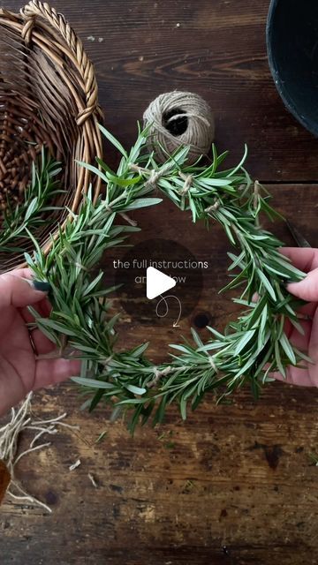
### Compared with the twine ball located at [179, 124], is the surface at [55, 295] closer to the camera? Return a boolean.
true

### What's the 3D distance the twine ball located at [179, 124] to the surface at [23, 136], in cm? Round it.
roughly 18 centimetres

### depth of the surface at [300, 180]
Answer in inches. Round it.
Somewhere near 37 inches.

